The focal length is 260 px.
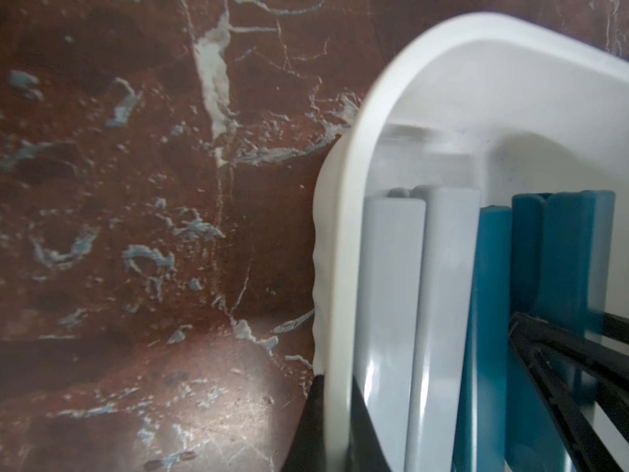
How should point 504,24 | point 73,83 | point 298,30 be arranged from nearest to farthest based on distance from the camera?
point 504,24 → point 73,83 → point 298,30

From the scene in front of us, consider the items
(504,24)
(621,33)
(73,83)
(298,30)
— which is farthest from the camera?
(621,33)

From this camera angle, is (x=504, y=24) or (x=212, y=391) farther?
(x=212, y=391)

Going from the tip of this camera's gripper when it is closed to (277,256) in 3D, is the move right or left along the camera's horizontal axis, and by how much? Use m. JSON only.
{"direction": "left", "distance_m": 0.023}

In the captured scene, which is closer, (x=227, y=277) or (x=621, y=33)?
(x=227, y=277)

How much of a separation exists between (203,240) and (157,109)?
0.048 m

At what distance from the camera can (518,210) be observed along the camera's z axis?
123 millimetres

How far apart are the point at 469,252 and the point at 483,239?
16 millimetres

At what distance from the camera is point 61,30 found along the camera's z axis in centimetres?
9.1

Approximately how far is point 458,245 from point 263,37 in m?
0.112

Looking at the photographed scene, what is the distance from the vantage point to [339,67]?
121 millimetres

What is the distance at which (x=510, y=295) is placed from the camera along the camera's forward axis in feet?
0.420

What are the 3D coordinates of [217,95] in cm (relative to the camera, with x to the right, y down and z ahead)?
(-3.8, -5.2, 10.7)

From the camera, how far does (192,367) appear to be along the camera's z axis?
0.114 m

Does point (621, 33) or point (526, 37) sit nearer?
point (526, 37)

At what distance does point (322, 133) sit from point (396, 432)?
0.403ft

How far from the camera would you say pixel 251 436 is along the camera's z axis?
12.4cm

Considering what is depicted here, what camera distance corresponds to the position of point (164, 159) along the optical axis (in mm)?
104

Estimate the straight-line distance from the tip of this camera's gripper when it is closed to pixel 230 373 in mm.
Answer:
49

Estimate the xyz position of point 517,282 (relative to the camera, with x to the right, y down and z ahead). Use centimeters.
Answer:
(10.3, 2.2, 12.6)

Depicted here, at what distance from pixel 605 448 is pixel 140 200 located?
202 millimetres

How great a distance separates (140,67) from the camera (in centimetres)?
9.9

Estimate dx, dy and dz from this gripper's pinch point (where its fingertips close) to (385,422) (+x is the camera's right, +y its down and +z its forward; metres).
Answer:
(0.021, 0.018, 0.007)

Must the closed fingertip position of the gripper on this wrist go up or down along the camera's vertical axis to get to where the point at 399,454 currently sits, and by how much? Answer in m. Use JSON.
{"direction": "down", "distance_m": 0.034}

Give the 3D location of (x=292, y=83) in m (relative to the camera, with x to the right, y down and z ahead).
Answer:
(-0.009, -0.062, 0.115)

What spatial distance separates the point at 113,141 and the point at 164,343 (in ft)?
0.239

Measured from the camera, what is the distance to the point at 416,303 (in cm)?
10.0
